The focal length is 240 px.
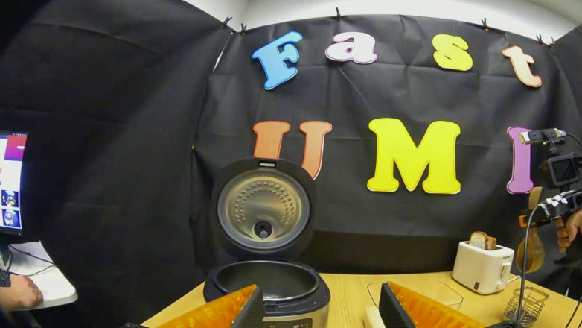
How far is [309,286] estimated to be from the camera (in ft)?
1.187

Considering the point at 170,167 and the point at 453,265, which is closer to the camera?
the point at 453,265

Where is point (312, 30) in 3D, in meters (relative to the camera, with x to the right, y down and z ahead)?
(0.076, -0.754, 0.992)

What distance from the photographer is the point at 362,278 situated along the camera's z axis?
0.684m

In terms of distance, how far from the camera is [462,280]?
0.510 m

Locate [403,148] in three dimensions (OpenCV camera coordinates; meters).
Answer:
(0.377, -0.066, 0.733)

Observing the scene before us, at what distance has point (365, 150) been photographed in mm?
793

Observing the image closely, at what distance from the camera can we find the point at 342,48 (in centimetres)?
90.6

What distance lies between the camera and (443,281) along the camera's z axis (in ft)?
1.846

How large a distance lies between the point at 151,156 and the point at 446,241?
3.799 ft

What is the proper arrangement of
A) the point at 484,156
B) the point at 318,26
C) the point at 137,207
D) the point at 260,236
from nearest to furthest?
the point at 260,236 < the point at 484,156 < the point at 137,207 < the point at 318,26

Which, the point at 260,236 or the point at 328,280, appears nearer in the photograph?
the point at 260,236

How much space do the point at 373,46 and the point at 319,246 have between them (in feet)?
3.086

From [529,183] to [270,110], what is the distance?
104.4 centimetres

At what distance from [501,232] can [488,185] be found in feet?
0.695

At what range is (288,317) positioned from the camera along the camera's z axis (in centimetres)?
25.3

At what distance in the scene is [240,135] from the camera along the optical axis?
0.956m

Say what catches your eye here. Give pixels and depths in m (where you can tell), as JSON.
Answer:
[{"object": "wire chopstick holder", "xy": [531, 306]}, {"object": "white toaster", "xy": [481, 265], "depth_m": 0.447}, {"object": "wooden spoon", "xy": [531, 252]}, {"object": "rice cooker", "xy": [280, 313], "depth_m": 0.258}, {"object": "clear rice box", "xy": [437, 291]}]
